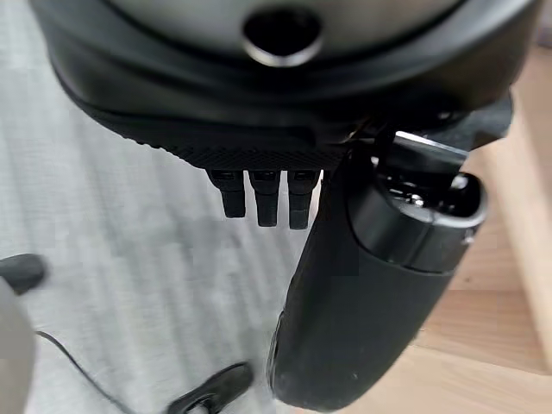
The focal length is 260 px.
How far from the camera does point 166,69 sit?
4.5 cm

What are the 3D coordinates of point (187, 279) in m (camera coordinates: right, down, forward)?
(-0.229, 0.137, 0.591)

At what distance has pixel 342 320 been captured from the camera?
0.218 ft

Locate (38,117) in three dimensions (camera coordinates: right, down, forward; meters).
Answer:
(-0.507, -0.203, 0.525)

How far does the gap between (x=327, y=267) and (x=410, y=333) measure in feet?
0.09

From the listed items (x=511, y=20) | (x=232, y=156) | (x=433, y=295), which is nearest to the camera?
(x=511, y=20)

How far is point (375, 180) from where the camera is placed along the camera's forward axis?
5.5 centimetres

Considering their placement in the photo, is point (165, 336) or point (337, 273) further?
point (165, 336)

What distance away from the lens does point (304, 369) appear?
79 mm

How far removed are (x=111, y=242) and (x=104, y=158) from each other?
0.18 m

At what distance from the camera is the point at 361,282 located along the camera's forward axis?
61mm

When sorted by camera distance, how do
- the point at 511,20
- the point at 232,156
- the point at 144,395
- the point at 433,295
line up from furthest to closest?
1. the point at 144,395
2. the point at 232,156
3. the point at 433,295
4. the point at 511,20

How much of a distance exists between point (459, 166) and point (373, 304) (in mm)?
36

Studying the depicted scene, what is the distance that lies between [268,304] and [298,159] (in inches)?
24.71

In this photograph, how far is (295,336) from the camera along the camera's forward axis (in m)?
0.08

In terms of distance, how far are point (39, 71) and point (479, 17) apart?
2.594ft

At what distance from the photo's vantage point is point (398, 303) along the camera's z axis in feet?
0.20

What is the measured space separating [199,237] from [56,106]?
395 millimetres

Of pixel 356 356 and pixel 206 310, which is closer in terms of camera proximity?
pixel 356 356

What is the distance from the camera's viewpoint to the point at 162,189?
1.954ft

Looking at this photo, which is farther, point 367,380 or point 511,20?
point 367,380

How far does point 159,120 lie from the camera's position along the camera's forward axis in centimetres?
5.6

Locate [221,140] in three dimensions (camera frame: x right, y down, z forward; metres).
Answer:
(-0.016, -0.018, 0.061)
